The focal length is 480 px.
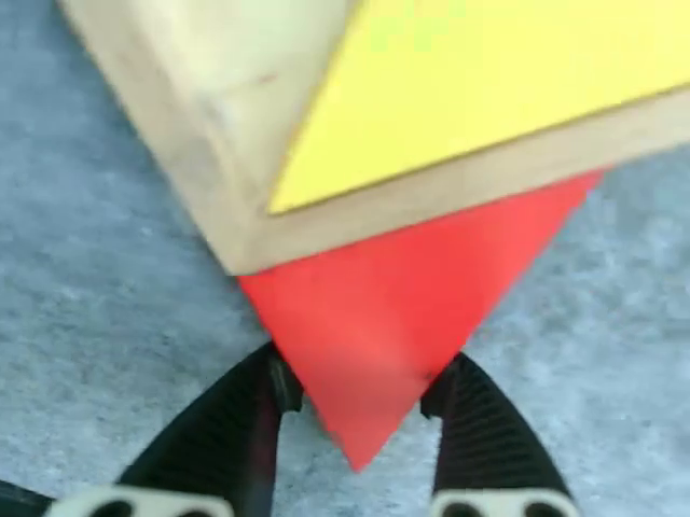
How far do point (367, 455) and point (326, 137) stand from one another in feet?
0.298

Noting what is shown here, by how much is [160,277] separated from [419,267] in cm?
5.5

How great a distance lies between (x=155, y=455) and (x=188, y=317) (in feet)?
0.117

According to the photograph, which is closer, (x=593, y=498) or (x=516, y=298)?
(x=516, y=298)

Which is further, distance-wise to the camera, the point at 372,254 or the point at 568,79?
the point at 372,254

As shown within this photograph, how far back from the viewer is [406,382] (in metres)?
0.113

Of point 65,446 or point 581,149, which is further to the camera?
point 65,446

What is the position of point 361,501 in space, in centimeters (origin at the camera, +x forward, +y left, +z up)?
(15.6, -0.1, -7.8)

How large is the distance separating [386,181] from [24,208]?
0.233 ft

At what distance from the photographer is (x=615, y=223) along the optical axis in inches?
3.70

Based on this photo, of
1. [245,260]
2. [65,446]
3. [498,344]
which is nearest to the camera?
[245,260]

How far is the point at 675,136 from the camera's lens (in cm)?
7.6

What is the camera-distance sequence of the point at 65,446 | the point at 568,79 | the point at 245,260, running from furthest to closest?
the point at 65,446
the point at 245,260
the point at 568,79

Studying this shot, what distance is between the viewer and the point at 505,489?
7.8 centimetres

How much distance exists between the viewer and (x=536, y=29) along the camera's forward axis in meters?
0.066

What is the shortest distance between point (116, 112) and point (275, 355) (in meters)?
0.059

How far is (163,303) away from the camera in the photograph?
10.9 cm

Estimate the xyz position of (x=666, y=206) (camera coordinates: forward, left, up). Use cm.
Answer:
(9.1, -5.8, 1.0)

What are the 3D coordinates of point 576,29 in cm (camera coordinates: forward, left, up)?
(6.6, -2.9, 3.1)

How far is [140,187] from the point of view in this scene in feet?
0.300

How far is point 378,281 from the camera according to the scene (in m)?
0.097

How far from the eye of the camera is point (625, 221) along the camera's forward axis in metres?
0.093

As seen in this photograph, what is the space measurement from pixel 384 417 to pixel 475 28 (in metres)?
0.090
